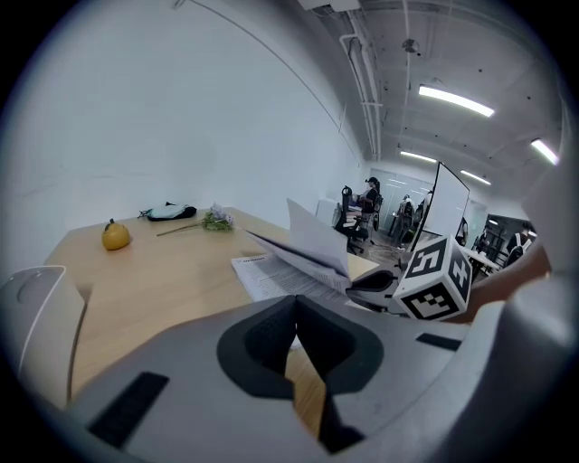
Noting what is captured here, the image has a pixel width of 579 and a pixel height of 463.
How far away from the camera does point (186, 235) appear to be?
436mm

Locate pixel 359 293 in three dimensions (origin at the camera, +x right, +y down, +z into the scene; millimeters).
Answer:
(123, 117, 223)

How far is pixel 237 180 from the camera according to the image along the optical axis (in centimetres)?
94.9

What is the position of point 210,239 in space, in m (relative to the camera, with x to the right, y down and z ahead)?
(-0.298, 0.033, 0.450)

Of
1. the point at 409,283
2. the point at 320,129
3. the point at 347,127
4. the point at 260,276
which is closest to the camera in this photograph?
the point at 409,283

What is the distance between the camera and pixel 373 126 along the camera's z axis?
242.2 centimetres

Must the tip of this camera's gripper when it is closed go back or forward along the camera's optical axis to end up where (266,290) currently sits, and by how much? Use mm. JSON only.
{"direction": "forward", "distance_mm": 153}

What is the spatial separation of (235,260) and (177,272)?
15.2 centimetres

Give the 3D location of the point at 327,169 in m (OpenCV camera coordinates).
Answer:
(0.590, -1.021, 2.145)

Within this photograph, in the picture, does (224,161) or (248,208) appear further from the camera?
(248,208)

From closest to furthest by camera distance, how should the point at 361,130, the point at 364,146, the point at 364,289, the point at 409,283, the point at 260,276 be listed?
the point at 409,283
the point at 364,289
the point at 260,276
the point at 361,130
the point at 364,146

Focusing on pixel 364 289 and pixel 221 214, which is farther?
pixel 221 214

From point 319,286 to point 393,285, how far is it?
161 mm

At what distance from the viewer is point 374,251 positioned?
8.759ft

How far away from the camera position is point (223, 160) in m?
0.803

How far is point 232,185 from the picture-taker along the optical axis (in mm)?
932

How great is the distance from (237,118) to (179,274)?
1.005m

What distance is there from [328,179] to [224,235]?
2.212 m

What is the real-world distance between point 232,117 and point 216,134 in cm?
17.1

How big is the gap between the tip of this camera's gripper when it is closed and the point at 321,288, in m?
0.212

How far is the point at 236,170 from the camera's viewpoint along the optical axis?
909 millimetres

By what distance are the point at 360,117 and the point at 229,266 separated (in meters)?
4.286

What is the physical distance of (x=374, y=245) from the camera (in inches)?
119.58

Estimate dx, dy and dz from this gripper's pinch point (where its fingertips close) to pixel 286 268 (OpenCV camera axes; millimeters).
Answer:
(-25, 47, 243)

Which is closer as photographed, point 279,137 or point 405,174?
point 279,137

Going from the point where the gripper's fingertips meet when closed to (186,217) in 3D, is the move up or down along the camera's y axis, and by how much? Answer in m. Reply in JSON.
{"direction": "up", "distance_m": 0.119}

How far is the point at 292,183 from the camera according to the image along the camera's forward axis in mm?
1518
